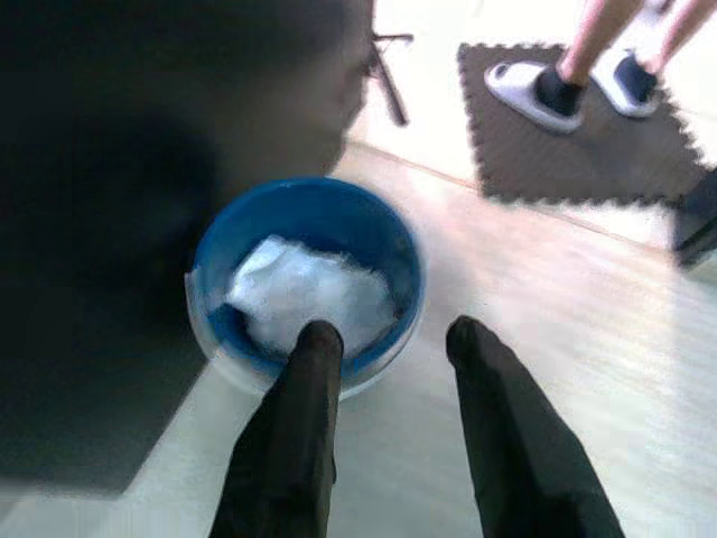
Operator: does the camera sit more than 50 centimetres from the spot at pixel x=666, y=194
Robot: yep
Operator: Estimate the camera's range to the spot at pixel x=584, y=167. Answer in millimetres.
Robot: 1005 millimetres
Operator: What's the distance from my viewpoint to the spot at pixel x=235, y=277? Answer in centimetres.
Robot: 62 centimetres
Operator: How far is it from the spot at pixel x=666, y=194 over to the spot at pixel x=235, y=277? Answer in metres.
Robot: 0.92 metres
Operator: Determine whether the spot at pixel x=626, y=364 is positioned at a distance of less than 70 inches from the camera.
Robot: yep
